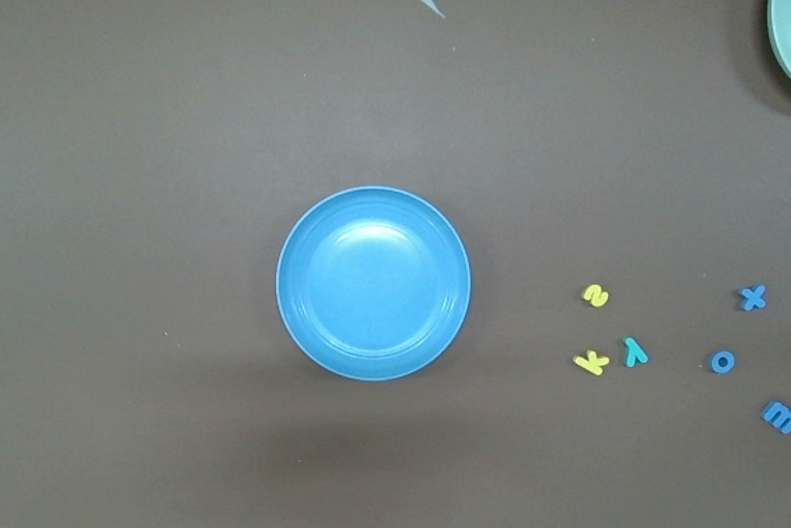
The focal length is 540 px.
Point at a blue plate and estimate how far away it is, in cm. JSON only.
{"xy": [375, 263], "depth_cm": 55.8}
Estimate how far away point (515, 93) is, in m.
0.54
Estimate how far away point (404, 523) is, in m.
0.62
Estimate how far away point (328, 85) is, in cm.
53.5
